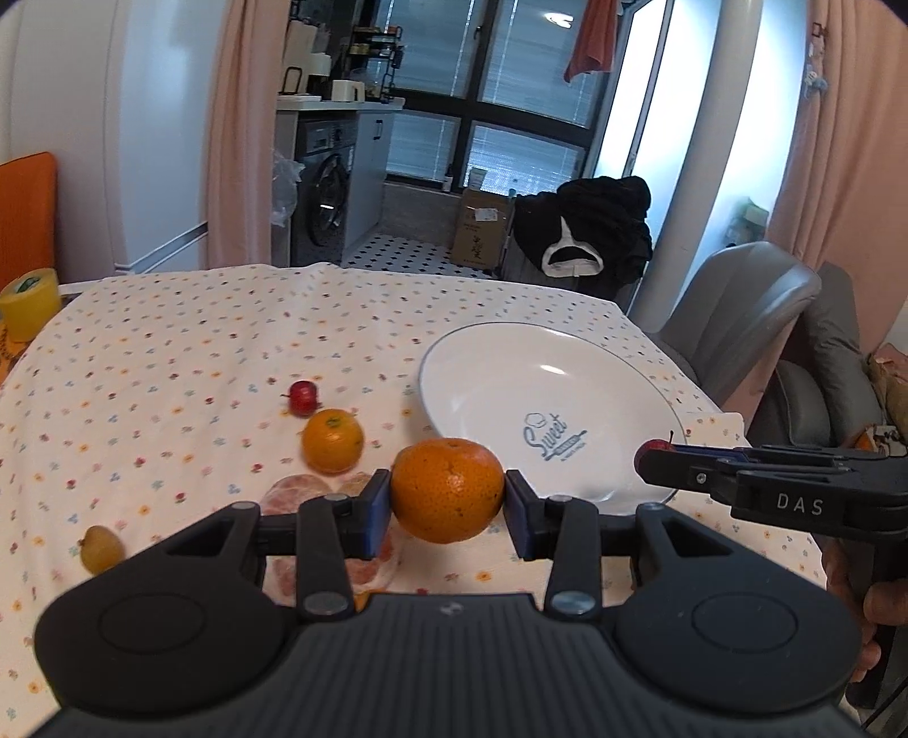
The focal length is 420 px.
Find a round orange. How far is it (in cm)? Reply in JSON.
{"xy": [446, 482], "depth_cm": 13.0}
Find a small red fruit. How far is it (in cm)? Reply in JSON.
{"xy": [304, 393], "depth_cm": 27.8}
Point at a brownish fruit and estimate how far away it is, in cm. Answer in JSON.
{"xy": [108, 541], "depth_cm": 15.3}
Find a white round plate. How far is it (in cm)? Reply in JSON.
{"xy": [562, 411], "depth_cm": 33.9}
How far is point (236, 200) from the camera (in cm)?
100.2
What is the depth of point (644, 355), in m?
0.46
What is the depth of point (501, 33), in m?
1.99
